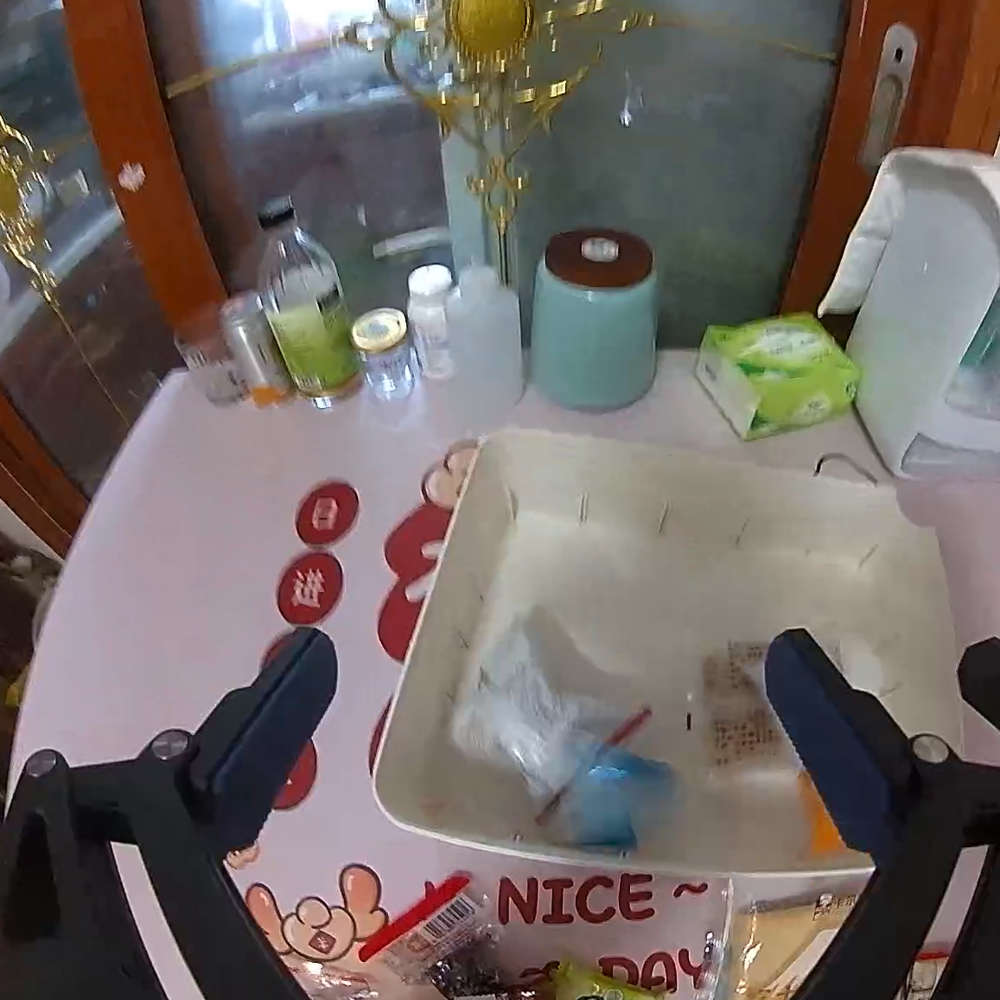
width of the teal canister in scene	102 mm.
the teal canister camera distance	418 mm.
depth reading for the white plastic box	380 mm.
